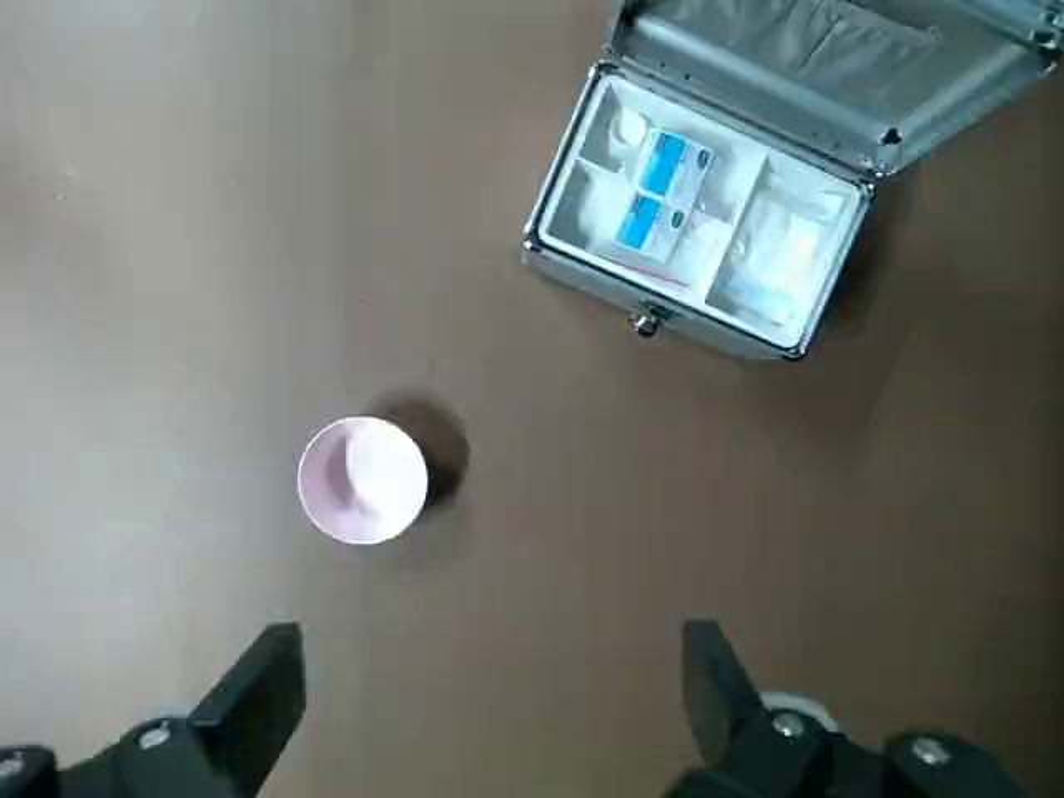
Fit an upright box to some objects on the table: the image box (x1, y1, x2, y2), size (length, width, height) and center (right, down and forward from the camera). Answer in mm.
- pink cup: [298, 417, 429, 545]; [118, 116, 31]; [-161, 77, 620] mm

